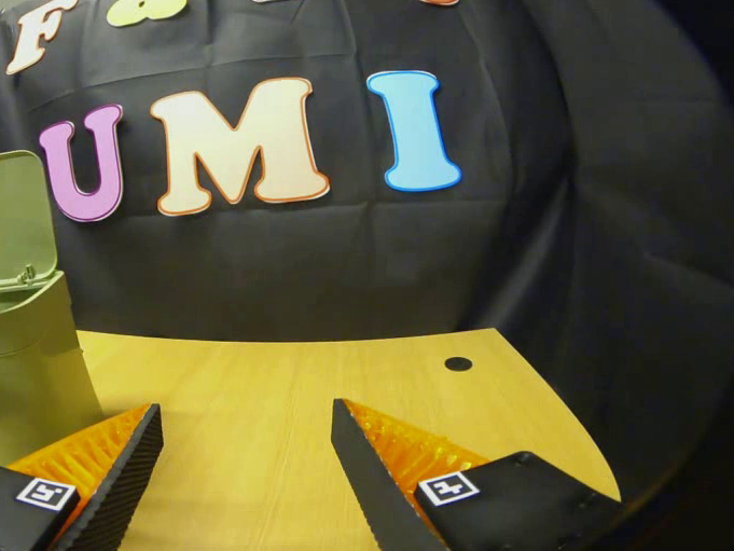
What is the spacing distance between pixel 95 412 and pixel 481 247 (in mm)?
822

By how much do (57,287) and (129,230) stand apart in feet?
1.405

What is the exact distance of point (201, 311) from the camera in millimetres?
714

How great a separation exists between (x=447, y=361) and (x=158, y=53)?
1.020 metres

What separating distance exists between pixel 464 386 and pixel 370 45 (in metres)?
0.821

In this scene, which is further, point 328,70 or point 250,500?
point 328,70

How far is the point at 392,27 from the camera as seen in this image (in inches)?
25.07

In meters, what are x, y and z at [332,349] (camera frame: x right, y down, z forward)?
(-0.067, 0.179, 0.721)

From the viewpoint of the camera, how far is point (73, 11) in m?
0.426

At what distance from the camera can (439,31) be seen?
0.651 metres

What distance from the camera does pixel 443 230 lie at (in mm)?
746

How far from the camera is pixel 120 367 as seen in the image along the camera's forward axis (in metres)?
0.546

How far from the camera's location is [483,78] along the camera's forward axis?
2.244 ft

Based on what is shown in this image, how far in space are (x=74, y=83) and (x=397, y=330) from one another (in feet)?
3.559

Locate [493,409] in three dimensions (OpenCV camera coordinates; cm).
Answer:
(22.7, 24.4, 51.1)

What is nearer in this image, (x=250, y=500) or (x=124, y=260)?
(x=250, y=500)

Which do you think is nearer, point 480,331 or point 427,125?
point 427,125

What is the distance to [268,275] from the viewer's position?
717 mm

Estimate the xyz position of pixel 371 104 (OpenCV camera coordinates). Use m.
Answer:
(0.036, -0.412, 0.668)

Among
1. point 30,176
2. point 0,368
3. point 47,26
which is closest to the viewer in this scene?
point 0,368

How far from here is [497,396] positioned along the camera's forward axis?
0.546 metres

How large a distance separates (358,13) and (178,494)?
1.093 metres

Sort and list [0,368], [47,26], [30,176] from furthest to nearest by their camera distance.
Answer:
[47,26]
[30,176]
[0,368]
